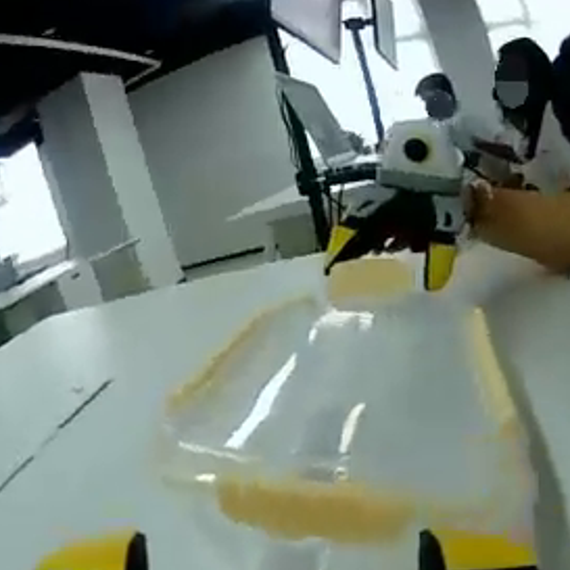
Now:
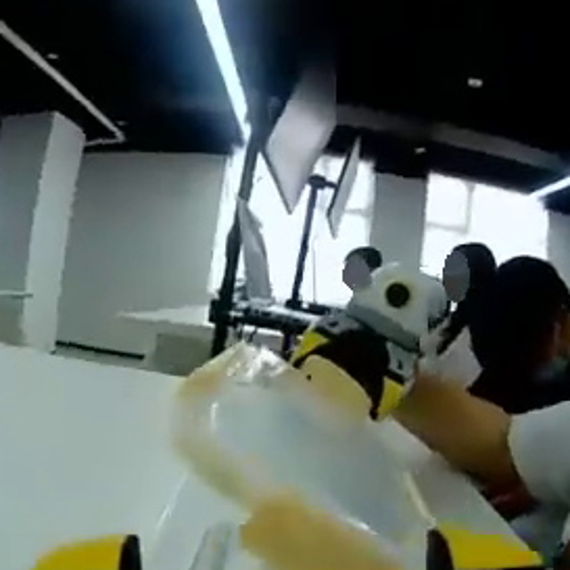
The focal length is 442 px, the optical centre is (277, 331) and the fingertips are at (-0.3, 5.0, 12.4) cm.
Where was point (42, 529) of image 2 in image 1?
[160, 472]
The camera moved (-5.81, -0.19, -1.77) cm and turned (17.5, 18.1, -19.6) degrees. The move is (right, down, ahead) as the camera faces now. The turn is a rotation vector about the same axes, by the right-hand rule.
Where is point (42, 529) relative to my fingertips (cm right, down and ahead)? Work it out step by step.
In image 1: (160, 472)
Lens distortion: too large to triangulate
Estimated depth ≈ 26.2 cm
Right of the camera ≈ -16.9 cm
Down from the camera ≈ 14.2 cm
Offset = (right, down, depth) - fingertips = (-16.9, 14.2, 26.2) - (-0.3, 5.0, 12.4) = (-16.6, 9.2, 13.8) cm
Would closing now pinch that exact spot? no
